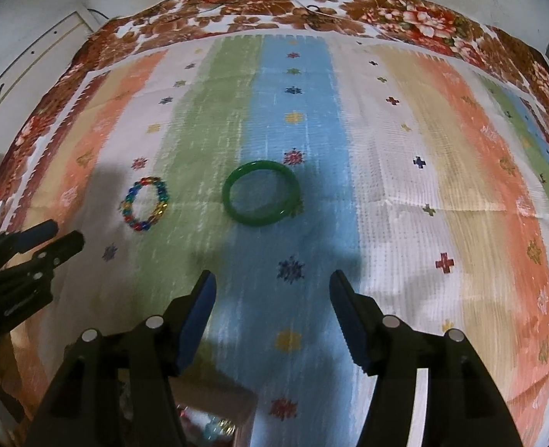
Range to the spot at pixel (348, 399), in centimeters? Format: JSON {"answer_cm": 14.2}
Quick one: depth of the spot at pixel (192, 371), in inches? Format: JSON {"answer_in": 6.4}
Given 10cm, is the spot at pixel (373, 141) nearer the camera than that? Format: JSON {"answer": false}
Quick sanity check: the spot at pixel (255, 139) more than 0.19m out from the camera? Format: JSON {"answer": true}
